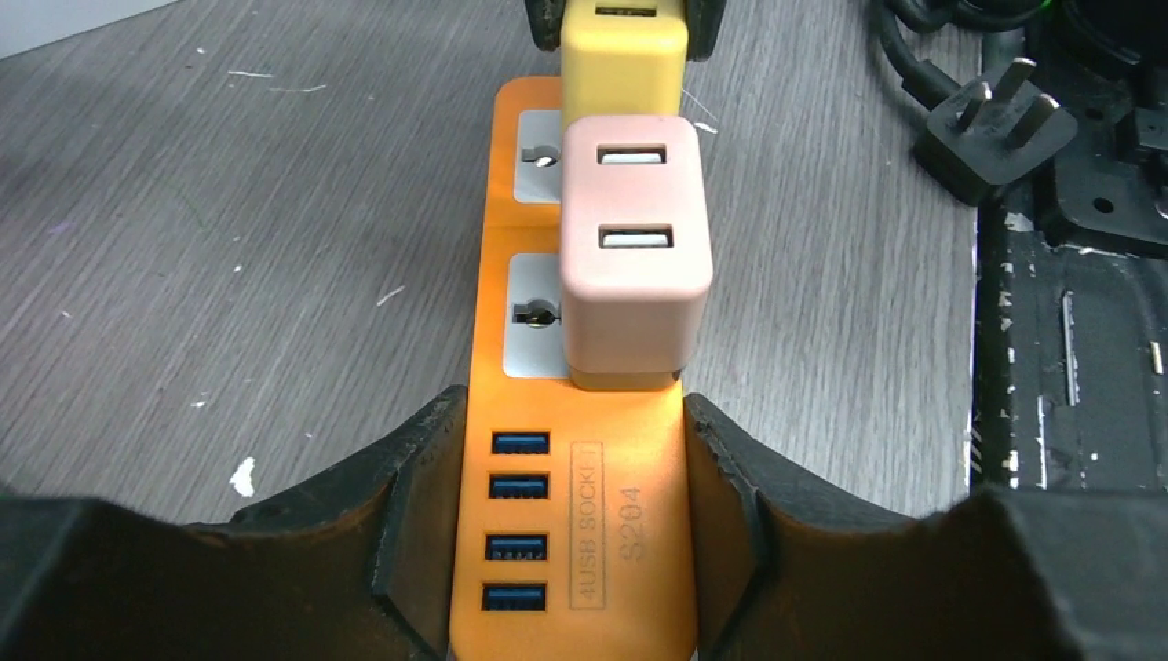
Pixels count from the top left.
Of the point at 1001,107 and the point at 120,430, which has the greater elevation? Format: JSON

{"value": "point at 1001,107"}

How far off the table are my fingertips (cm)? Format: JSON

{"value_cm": 1.9}

